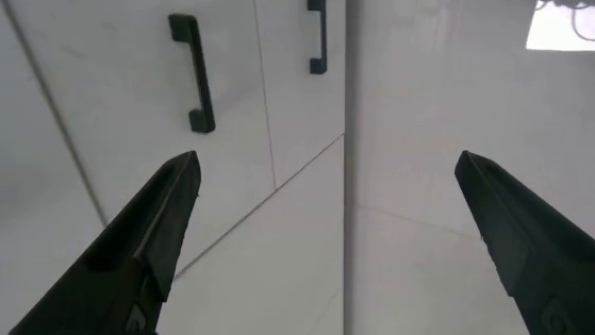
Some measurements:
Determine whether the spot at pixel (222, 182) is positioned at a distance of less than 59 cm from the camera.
yes
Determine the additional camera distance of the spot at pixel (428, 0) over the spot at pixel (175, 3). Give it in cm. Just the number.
27
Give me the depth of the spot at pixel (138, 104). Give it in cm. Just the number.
31
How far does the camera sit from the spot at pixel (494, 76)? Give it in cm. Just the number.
58
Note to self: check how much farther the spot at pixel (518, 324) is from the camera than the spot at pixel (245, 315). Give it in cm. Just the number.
23
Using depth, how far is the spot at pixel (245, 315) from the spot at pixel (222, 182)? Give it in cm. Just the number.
22
